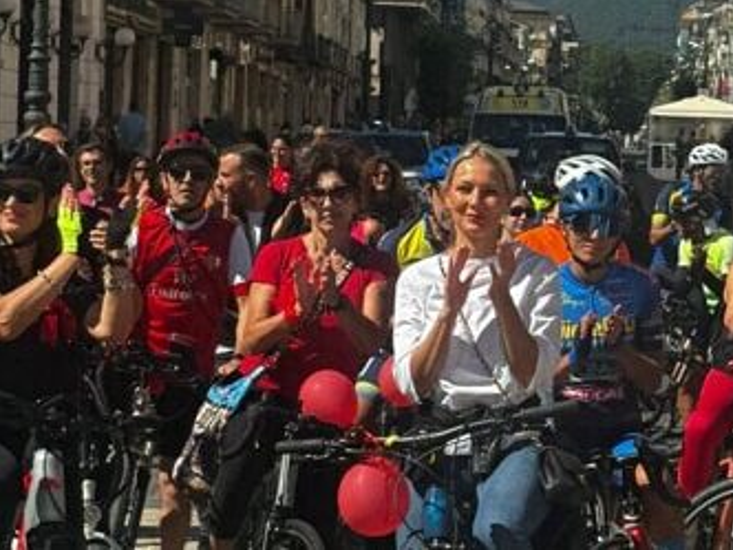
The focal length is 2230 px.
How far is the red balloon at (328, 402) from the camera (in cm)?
644.9
